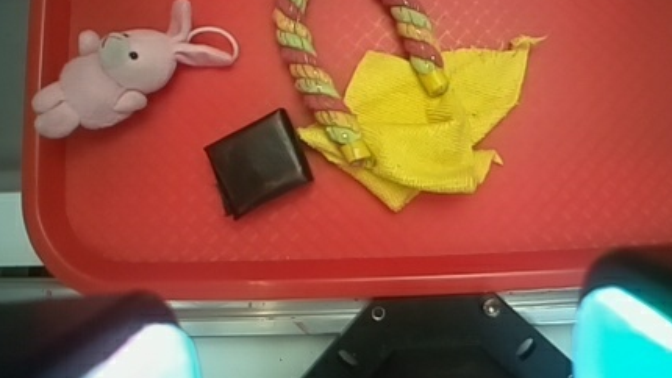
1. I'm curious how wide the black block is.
50 mm
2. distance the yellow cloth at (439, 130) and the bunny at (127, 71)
170 mm
